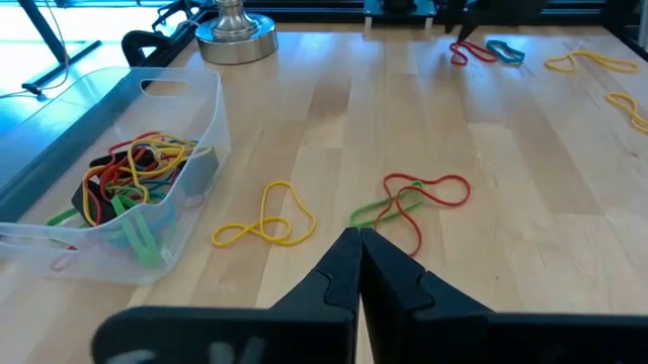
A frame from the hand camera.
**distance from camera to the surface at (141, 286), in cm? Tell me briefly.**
Looking through the camera, the surface at (141, 286) is about 24.2cm away.

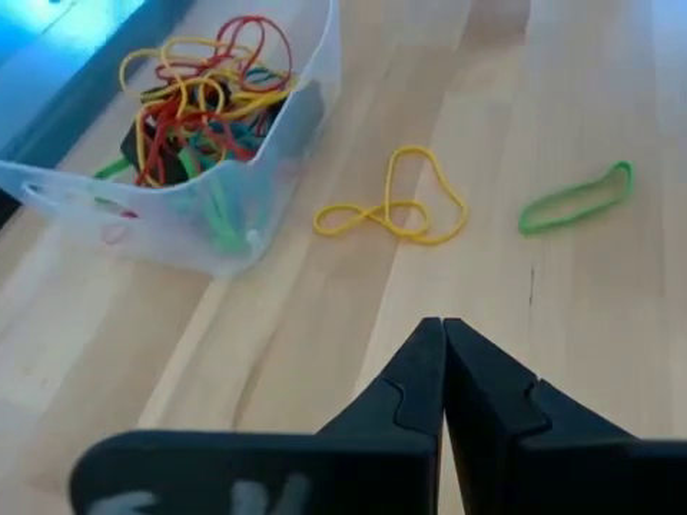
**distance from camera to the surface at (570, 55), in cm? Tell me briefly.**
Looking through the camera, the surface at (570, 55) is about 32.7cm away.

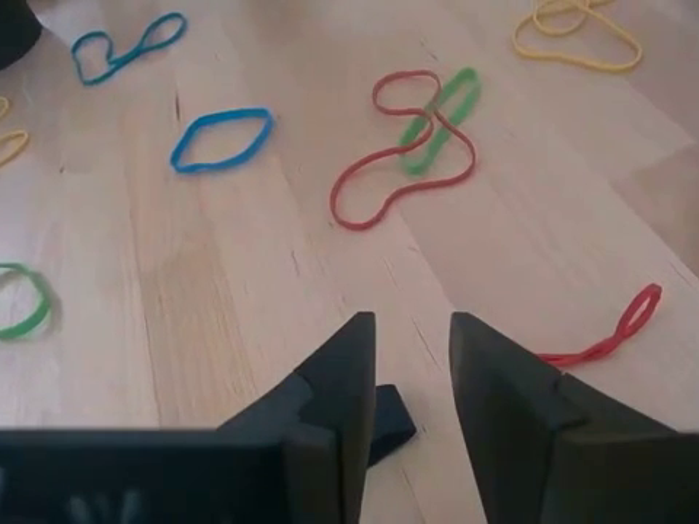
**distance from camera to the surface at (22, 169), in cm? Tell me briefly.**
Looking through the camera, the surface at (22, 169) is about 34.4cm away.

